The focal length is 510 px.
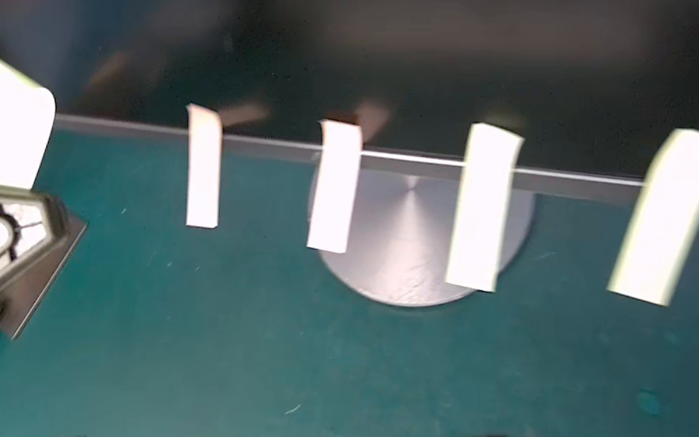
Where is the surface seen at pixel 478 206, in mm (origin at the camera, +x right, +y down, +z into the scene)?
(58, -6, 254)

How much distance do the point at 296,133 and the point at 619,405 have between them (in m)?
0.29

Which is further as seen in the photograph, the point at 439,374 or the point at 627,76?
the point at 439,374

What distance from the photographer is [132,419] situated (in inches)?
18.59

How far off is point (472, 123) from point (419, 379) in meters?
0.24

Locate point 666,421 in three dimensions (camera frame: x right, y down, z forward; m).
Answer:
(0.204, 0.124, 0.384)

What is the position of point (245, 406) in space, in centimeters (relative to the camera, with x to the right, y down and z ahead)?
(-9.6, 15.5, 45.1)

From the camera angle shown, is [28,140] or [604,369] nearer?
[28,140]

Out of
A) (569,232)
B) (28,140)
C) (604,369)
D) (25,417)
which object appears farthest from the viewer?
(25,417)

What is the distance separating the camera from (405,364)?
0.44 m

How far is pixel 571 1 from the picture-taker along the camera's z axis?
0.19m

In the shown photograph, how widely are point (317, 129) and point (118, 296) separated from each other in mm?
366

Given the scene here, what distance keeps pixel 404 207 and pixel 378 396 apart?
15.7 centimetres

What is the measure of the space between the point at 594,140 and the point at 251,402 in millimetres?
342

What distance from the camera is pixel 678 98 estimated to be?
21.1 cm

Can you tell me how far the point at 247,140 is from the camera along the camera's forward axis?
326mm

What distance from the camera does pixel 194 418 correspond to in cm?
45.8

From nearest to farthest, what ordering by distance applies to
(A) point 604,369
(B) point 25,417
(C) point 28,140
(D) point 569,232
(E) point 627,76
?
(C) point 28,140 < (E) point 627,76 < (A) point 604,369 < (D) point 569,232 < (B) point 25,417

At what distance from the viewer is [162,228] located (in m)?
0.56

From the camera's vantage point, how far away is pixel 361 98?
25.7 centimetres

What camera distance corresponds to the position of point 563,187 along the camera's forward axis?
0.26 meters

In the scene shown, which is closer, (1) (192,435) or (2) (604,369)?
(2) (604,369)
